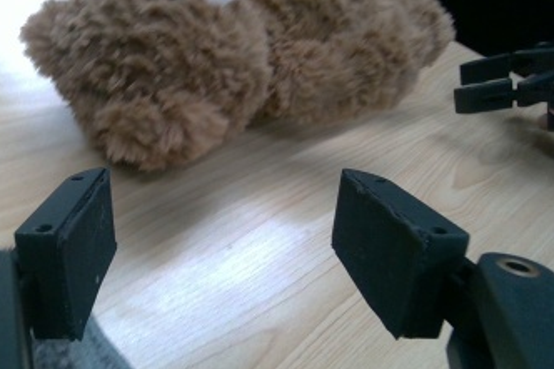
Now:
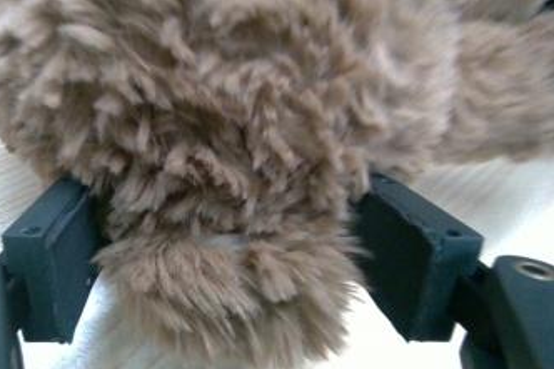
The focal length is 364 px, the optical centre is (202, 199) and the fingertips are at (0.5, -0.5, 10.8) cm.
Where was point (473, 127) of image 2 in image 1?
[308, 89]
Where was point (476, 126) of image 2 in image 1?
[309, 88]
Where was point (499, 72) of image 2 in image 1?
[315, 59]
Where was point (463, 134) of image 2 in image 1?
[302, 93]
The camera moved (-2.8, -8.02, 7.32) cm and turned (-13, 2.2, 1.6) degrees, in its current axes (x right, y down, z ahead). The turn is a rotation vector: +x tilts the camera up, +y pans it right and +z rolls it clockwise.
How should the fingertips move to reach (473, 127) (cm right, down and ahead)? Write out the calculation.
Same point in image 1: (308, 89)
Lens distortion: small
Corrected for the turn = (308, 89) rotated by (13, -2.2, -1.6) degrees = (298, -11)
Disparity in x = 298 - 473 = -175 px
Pixels from centre = 298 - 202 = 96 px
Depth = (focal length × move right - pixels from centre × move ahead) / disparity = (364 × (-2.8) - 96 × 7.32) / (-175) = (-1019.2 - 702.72) / (-175) = -1721.92 / (-175) = 9.8 cm
Right of the camera = (x - centre x) × depth / focal length = (473 - 202) × 9.8 / 364 = 7.3 cm
Down from the camera = (y - centre y) × depth / focal length = (127 - 199) × 9.8 / 364 = -1.9 cm
From the fingertips = (right, down, depth) - fingertips = (7.3, -1.9, 9.8) - (0.5, -0.5, 10.8) = (6.8, -1.4, -1.0) cm
Between the fingers? no
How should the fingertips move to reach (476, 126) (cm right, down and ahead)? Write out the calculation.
Same point in image 1: (309, 88)
Lens distortion: small
Corrected for the turn = (309, 88) rotated by (13, -2.2, -1.6) degrees = (300, -12)
Disparity in x = 300 - 476 = -176 px
Pixels from centre = 300 - 202 = 98 px
Depth = (focal length × move right - pixels from centre × move ahead) / disparity = (364 × (-2.8) - 98 × 7.32) / (-176) = (-1019.2 - 717.36) / (-176) = -1736.56 / (-176) = 9.9 cm
Right of the camera ≈ 7.6 cm
Down from the camera ≈ -2.0 cm
From the fingertips = (right, down, depth) - fingertips = (7.6, -2.0, 9.9) - (0.5, -0.5, 10.8) = (7.1, -1.5, -0.9) cm
Between the fingers? no
